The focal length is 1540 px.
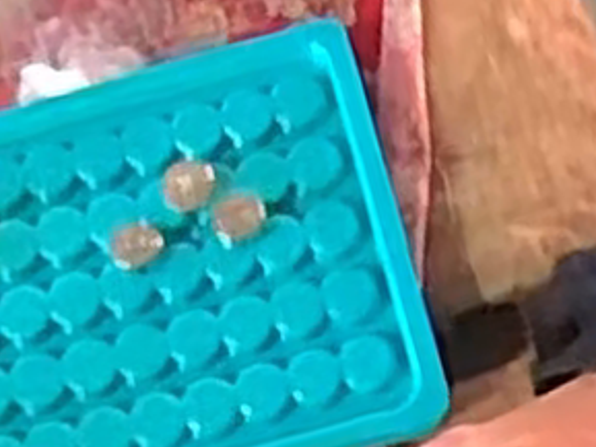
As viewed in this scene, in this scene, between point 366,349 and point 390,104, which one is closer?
point 366,349

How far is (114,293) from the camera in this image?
1.124 ft

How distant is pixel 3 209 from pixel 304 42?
7.7cm

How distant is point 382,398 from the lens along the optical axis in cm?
32.8

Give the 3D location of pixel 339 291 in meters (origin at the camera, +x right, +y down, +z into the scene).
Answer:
(0.009, 0.015, 0.336)

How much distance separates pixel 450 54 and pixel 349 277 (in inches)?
2.50

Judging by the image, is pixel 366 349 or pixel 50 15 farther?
pixel 50 15

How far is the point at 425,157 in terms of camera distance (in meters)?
0.357

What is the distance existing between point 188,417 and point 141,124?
0.069m

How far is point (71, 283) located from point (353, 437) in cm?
7.2

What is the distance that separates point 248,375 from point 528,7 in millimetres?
116

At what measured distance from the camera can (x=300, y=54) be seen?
0.352 m

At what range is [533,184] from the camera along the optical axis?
13.88 inches

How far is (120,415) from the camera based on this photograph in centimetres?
33.5

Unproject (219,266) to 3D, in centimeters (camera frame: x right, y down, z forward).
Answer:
(-1.7, 1.0, 34.1)

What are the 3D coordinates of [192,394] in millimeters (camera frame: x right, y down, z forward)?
(-22, 37, 333)

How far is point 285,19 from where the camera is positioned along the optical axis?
382 millimetres

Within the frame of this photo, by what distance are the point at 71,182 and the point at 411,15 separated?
0.292 ft

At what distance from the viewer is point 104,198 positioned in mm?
350

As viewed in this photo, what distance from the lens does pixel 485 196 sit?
0.352 metres
